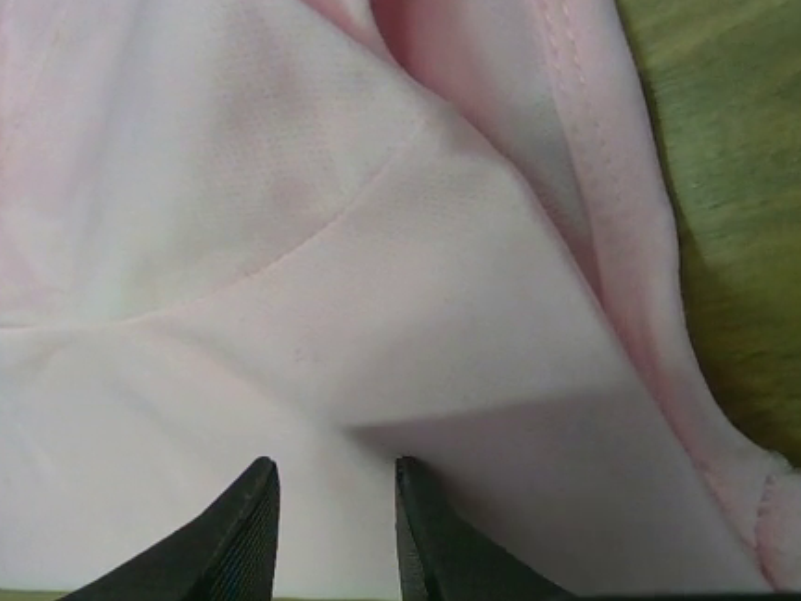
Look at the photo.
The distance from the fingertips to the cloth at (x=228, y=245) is 2.3 inches.
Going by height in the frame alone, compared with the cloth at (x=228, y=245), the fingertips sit lower.
